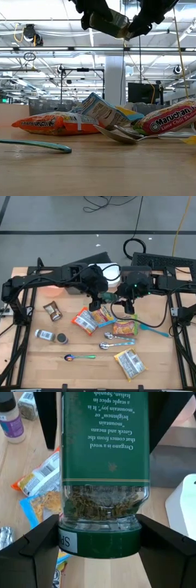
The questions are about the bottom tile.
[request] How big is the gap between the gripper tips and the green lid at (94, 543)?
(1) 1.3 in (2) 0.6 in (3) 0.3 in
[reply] 1
